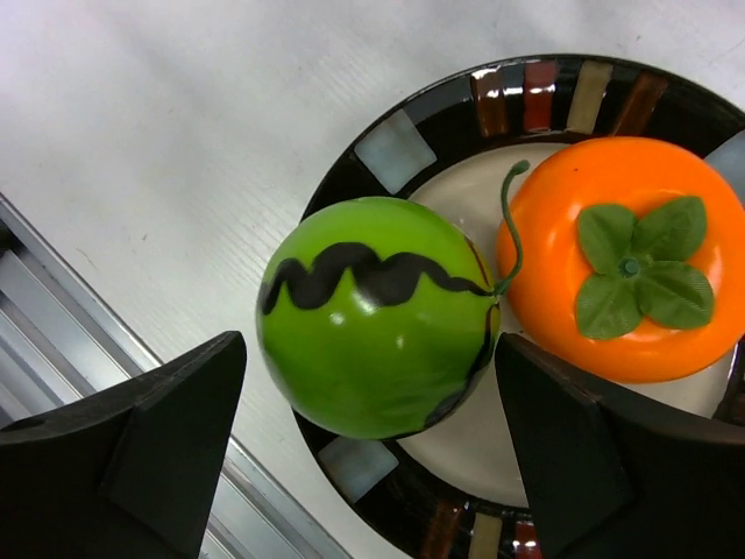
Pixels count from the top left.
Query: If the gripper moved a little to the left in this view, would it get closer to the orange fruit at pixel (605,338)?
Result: no
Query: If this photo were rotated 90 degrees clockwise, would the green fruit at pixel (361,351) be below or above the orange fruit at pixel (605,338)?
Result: above
